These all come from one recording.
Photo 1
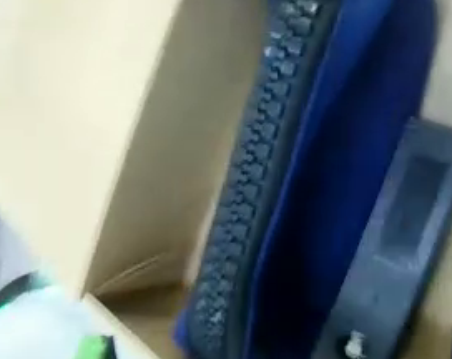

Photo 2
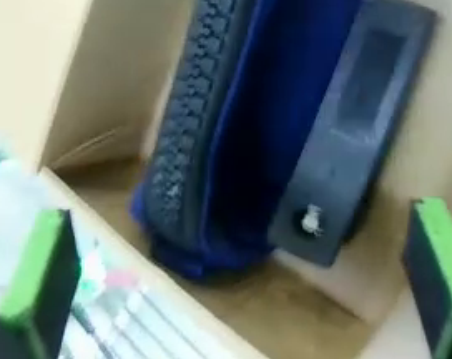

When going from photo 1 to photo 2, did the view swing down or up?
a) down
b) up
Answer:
a
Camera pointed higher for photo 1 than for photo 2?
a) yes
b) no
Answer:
a
